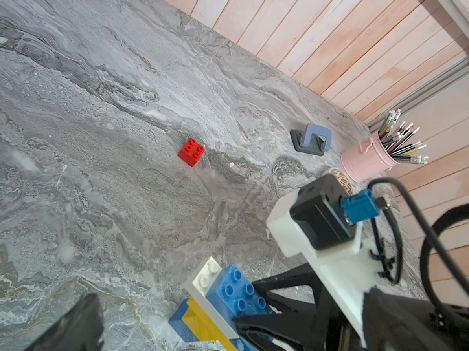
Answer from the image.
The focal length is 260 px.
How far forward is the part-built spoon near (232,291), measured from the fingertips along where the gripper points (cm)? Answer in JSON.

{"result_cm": 8.8}

